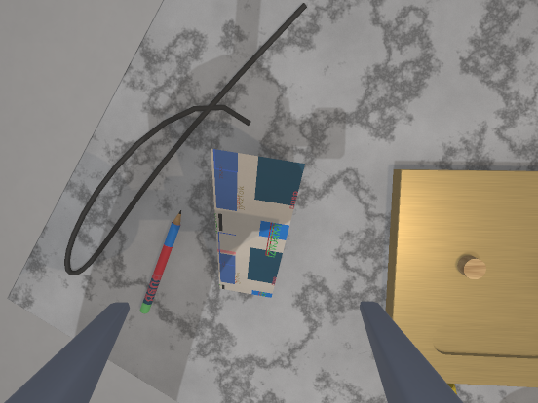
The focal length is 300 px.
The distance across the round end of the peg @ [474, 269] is 0.7 inches.
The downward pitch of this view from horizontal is 83°.
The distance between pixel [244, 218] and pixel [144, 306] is 6.1 inches.
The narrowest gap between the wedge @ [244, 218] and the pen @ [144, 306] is 1.7 inches.
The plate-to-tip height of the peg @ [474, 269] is 0.4 inches.
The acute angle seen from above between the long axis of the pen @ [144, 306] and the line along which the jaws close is 68°.
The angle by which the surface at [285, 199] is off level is 42°.
